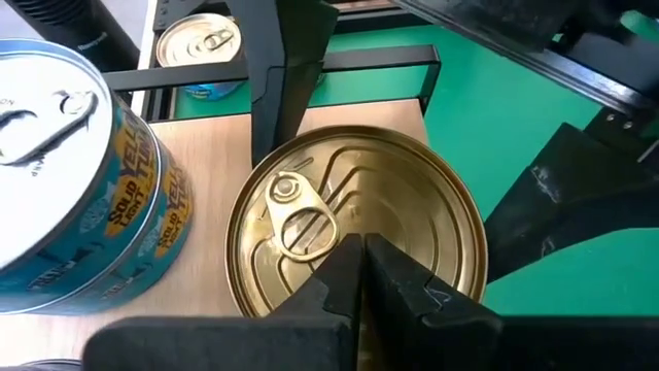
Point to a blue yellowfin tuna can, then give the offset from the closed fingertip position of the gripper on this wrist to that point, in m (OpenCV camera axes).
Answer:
(82,176), offset (-0.081, -0.022, -0.016)

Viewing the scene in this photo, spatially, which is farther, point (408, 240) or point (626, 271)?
point (626, 271)

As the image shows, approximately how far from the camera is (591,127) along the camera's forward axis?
0.11 metres

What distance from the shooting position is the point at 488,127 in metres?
0.33

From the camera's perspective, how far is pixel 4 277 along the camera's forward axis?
8.6 centimetres

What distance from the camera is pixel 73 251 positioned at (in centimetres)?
9.6

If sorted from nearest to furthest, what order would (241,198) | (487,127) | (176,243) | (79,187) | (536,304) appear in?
(79,187) < (241,198) < (176,243) < (536,304) < (487,127)

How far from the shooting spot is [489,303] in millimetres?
270

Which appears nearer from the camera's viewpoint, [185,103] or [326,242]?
[326,242]

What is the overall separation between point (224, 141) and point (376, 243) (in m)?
0.11

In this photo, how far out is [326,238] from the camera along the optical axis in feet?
0.36

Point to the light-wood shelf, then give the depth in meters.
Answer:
(206, 134), 0.170 meters

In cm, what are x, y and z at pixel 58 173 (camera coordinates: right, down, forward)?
(-8.0, -0.4, 9.6)

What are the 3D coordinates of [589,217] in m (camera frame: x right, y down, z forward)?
(0.073, 0.008, 0.093)

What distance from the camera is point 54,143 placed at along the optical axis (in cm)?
10.1

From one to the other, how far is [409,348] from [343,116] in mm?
128

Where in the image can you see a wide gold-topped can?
[360, 215]

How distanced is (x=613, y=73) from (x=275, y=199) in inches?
4.09

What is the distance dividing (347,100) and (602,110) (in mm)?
267

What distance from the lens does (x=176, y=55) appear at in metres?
0.34
